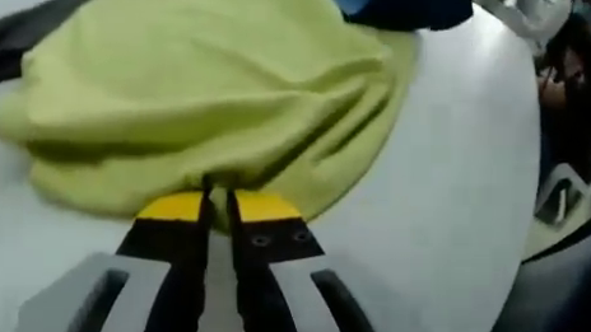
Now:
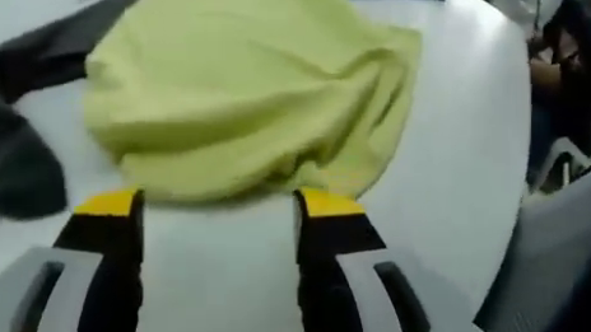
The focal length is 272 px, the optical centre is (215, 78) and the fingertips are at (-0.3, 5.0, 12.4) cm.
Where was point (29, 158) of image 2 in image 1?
out of view
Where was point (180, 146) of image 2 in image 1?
[100, 154]
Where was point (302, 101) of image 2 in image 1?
[256, 111]
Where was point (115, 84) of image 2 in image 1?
[40, 84]
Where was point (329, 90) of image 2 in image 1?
[292, 100]
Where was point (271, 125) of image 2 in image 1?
[214, 135]
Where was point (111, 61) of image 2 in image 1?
[44, 59]
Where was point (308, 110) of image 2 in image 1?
[263, 120]
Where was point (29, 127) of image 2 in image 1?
out of view
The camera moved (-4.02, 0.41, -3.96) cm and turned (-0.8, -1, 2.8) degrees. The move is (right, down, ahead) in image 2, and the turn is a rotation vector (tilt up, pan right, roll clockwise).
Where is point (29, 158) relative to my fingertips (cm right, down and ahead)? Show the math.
In image 1: out of view, so can't triangulate
Depth by eye ≈ 15.4 cm
Right of the camera ≈ -13.2 cm
Down from the camera ≈ 5.7 cm
From the fingertips = (right, down, depth) − fingertips = (-13.2, 5.7, 15.4) − (-0.3, 5.0, 12.4) = (-12.9, 0.7, 3.0) cm
Would closing now pinch that exact spot? no
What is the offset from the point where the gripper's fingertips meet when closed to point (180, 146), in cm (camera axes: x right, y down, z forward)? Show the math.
In image 1: (100, 154)
Lens distortion: too large to triangulate
Depth by eye ≈ 16.3 cm
Right of the camera ≈ -2.2 cm
Down from the camera ≈ 4.2 cm
From the fingertips = (right, down, depth) − fingertips = (-2.2, 4.2, 16.3) − (-0.3, 5.0, 12.4) = (-1.9, -0.8, 3.9) cm
Would closing now pinch that exact spot? no
